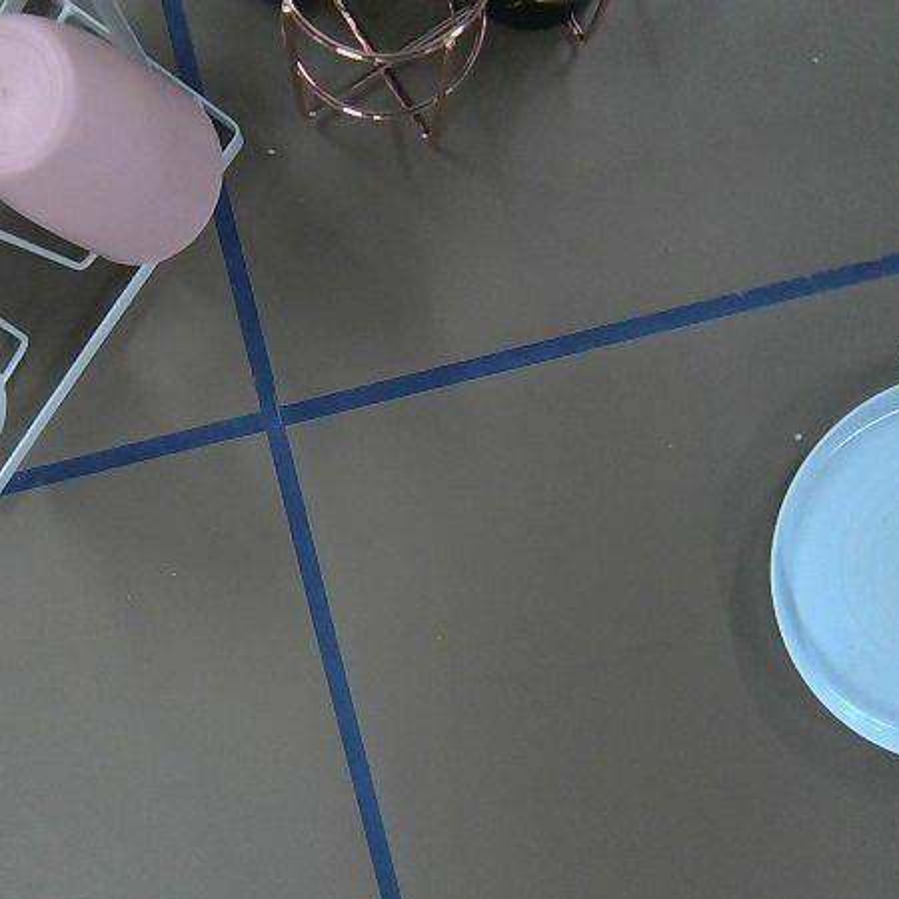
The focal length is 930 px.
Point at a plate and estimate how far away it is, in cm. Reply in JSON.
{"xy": [868, 520], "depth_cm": 44.5}
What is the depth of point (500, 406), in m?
0.45
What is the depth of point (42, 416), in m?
0.46
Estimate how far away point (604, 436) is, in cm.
45.2
